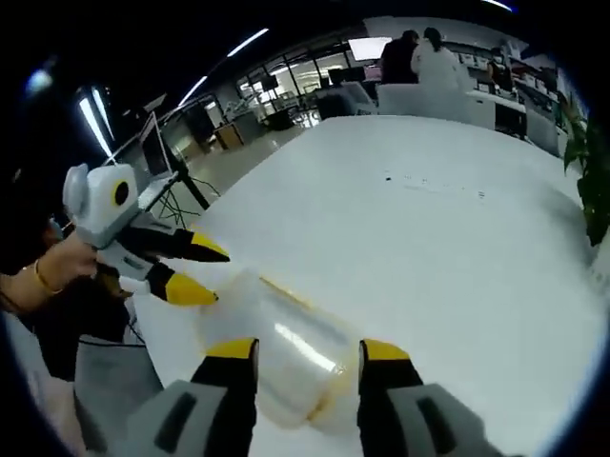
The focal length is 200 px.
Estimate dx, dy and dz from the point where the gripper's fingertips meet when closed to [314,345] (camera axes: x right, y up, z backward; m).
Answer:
(-0.001, -0.067, -0.090)

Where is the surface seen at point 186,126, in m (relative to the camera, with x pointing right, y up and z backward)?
(-3.040, 2.986, -3.795)

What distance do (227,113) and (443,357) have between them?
5124mm

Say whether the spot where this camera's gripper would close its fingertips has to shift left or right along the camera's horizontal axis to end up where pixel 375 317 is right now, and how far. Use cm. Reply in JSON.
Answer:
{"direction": "right", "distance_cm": 7.1}

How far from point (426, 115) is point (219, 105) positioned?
17.491 ft

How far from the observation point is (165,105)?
318.7cm

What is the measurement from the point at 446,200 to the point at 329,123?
0.786 metres

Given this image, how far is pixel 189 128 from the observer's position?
386.7 cm

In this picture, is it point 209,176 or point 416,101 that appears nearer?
point 416,101

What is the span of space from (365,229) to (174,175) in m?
0.589

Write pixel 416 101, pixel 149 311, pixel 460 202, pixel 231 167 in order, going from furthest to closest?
pixel 231 167 > pixel 416 101 > pixel 149 311 > pixel 460 202

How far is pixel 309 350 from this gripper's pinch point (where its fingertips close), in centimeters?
11.4

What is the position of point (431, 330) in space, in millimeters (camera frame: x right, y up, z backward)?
(143, -100, -180)

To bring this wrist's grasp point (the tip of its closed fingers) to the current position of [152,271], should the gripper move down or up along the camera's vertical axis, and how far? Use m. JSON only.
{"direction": "up", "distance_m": 0.030}

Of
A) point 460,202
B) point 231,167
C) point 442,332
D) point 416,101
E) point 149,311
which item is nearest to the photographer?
point 442,332

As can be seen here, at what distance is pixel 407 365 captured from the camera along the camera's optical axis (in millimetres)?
75

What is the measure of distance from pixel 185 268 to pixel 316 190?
14.04 inches

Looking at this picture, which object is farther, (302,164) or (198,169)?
(198,169)

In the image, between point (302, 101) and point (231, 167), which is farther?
point (302, 101)

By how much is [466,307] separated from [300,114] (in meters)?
4.775

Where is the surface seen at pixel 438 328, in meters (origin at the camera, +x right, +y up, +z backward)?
(0.152, -0.098, -0.177)

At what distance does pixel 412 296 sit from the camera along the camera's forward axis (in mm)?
217

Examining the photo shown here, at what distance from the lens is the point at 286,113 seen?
354.1 centimetres

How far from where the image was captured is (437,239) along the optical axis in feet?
0.839

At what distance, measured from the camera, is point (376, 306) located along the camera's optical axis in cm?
22.7

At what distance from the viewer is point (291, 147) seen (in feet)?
2.413

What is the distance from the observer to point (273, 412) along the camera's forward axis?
0.168 metres
